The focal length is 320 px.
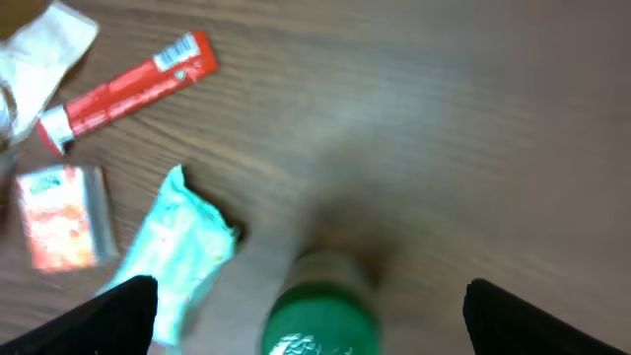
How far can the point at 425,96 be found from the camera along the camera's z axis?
0.233 m

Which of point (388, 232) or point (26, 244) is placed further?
point (26, 244)

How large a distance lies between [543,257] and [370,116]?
163mm

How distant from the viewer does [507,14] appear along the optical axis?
0.735 ft

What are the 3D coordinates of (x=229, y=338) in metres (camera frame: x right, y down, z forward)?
(-0.068, 0.132, 0.258)

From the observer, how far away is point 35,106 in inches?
10.03

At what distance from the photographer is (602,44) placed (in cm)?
21.9

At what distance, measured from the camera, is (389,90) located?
235mm

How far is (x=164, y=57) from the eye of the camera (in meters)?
0.242

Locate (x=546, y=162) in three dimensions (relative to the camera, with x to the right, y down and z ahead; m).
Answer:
(0.168, -0.010, 0.227)

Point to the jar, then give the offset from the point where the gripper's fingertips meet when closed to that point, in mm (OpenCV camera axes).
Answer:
[320, 316], offset (4, 34, 63)

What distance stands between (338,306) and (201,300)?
0.144 m

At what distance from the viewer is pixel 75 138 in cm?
26.1

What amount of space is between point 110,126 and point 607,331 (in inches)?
16.03

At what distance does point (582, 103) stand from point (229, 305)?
0.302 metres

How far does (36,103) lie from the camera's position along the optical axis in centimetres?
25.3

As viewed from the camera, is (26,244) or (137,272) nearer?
(137,272)

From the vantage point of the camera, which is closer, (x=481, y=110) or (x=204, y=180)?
(x=481, y=110)
